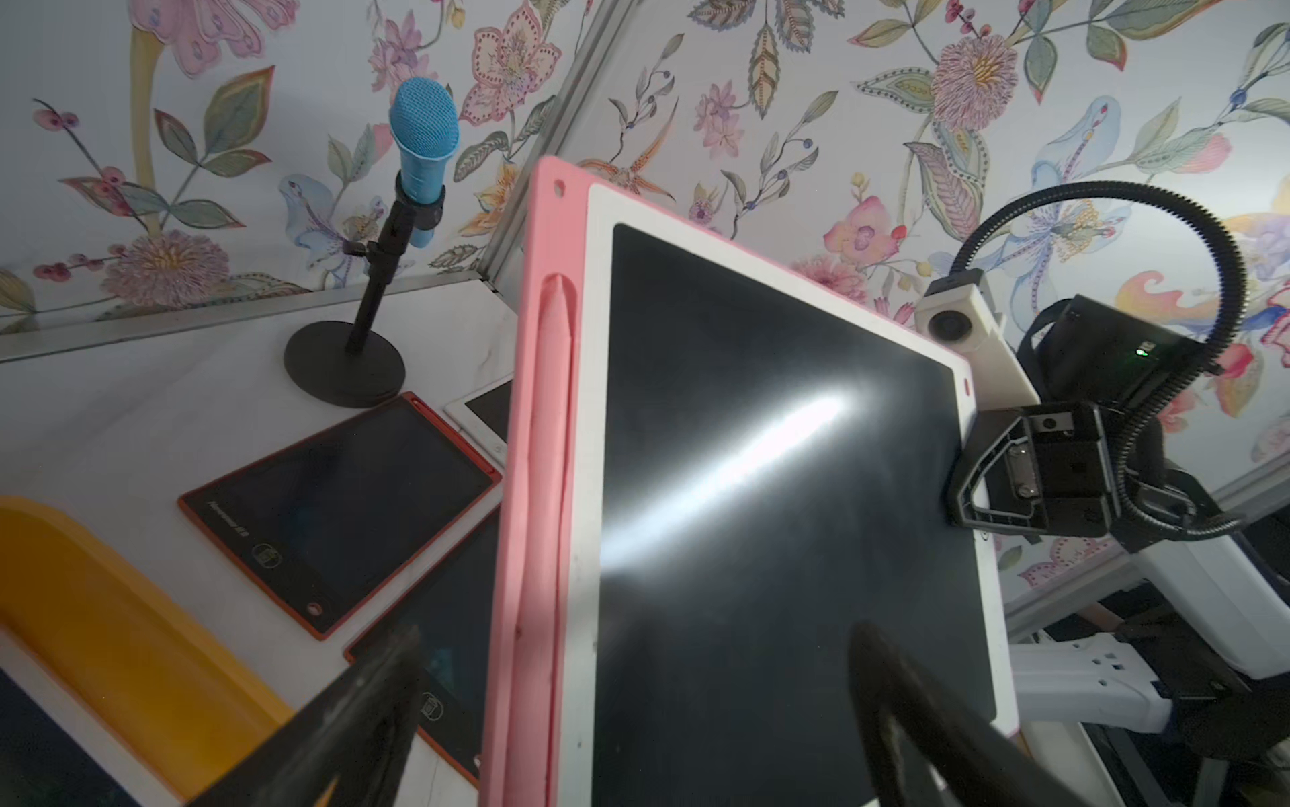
Q: I'd like to know the width of the tablet at pixel (324, 516). In cm, please.
A: 14 centimeters
Q: How long is the tablet at pixel (324, 516), as best you can tell in cm?
A: 22 centimeters
